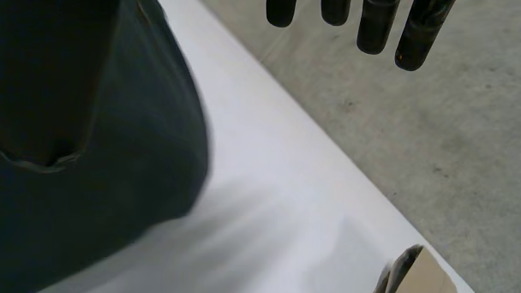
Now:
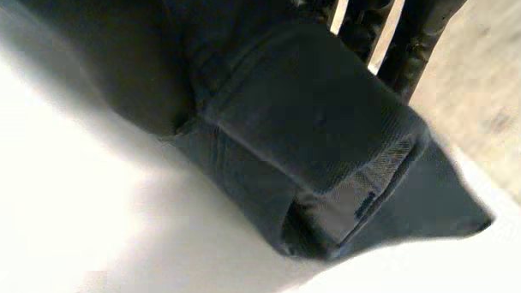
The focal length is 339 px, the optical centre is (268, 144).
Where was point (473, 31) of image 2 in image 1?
[328, 36]
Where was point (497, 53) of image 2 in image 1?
[343, 53]
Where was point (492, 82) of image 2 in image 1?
[341, 75]
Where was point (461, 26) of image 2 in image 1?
[320, 32]
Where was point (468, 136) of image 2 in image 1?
[327, 116]
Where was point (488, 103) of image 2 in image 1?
[340, 91]
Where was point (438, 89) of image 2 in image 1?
[306, 80]
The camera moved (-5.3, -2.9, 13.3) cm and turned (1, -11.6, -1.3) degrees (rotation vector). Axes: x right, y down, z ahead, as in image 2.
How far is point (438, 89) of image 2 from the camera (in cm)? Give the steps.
In image 1: (306, 80)
Lens distortion: small
Corrected for the turn = (306, 80) rotated by (-1, 11.6, 1.3) degrees = (379, 85)
Parallax in x = 379 − 438 = -59 px
Pixels from centre = 379 − 268 = 111 px
Depth = (focal length × move right − pixels from centre × move ahead) ÷ parallax = (339 × (-5.3) − 111 × 13.3) ÷ (-59) = (-1796.7 − 1476.3) ÷ (-59) = -3273 ÷ (-59) = 55.5 cm
